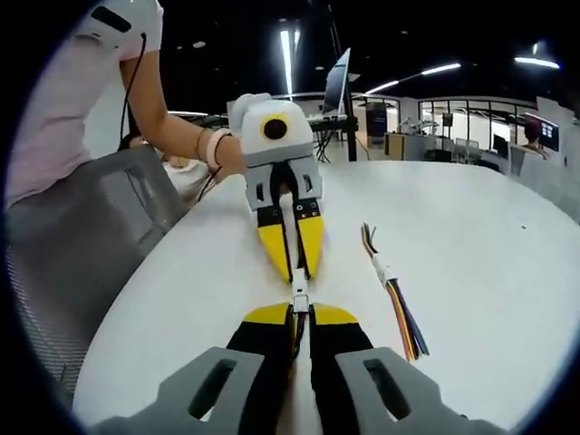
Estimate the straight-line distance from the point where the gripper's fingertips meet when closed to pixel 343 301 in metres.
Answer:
0.025

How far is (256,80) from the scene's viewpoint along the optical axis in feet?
13.290

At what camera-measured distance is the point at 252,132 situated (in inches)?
6.75

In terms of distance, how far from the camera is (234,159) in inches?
10.05

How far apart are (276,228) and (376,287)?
0.095 m

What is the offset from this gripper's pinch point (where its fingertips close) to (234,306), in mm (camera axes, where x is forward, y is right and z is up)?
(8, -60, -11)

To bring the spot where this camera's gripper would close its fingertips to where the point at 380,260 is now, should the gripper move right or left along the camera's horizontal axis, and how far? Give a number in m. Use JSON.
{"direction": "right", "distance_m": 0.063}

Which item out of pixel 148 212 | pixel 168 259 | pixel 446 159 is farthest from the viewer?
pixel 446 159

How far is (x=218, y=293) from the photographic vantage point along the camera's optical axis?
0.488ft

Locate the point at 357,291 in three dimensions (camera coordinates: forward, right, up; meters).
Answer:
(0.139, 0.048, -0.054)

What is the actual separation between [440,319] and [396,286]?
0.047m

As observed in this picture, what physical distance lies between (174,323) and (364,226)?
0.736 ft

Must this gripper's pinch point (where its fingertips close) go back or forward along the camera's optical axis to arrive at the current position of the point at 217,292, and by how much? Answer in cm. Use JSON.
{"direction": "forward", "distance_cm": 2.2}

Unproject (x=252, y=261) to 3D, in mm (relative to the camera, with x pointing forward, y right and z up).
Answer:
(187, -44, -40)

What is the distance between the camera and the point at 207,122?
4981 millimetres

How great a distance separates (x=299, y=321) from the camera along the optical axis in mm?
121

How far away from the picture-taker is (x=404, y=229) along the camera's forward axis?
20.9cm

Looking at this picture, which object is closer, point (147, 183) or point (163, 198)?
point (147, 183)

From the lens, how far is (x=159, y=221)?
0.861 ft

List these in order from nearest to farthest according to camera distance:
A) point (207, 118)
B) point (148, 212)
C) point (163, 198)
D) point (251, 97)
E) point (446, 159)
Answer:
point (251, 97) < point (148, 212) < point (163, 198) < point (446, 159) < point (207, 118)

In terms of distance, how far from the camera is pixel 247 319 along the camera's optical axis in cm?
8.8

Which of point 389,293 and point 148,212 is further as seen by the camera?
point 148,212

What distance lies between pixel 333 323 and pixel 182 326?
0.115 m

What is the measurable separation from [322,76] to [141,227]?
5809 mm

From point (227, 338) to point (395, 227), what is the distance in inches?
8.34

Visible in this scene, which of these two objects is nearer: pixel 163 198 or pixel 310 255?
pixel 310 255

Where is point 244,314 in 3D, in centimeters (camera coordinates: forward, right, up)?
(12.8, -3.8, -6.9)
